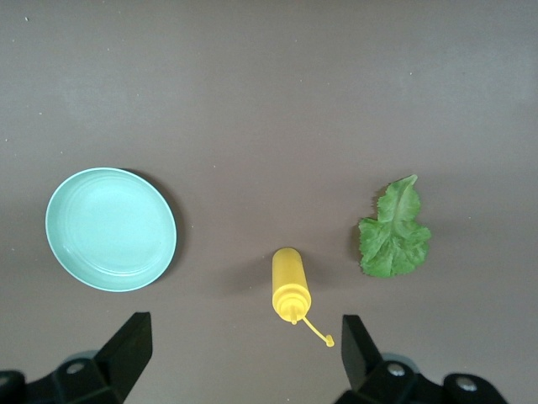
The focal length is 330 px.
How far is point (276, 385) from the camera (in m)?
0.586
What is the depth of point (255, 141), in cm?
48.8
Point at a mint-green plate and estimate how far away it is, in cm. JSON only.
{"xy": [111, 225], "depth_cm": 51.1}
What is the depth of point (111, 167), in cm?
49.5
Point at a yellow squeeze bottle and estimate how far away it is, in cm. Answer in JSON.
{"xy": [292, 300], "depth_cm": 37.9}
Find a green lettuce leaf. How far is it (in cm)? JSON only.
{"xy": [392, 247], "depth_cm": 51.5}
